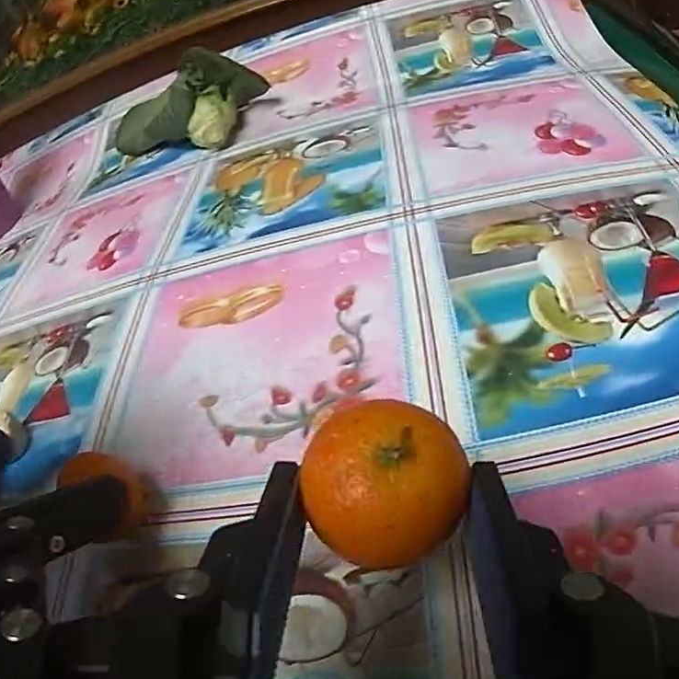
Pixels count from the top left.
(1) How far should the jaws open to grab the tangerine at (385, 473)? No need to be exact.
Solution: I'd put it at 0.03 m.
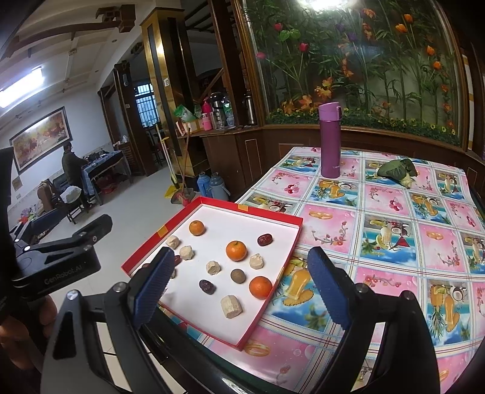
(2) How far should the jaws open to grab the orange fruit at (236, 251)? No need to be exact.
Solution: I'd put it at 0.04 m.
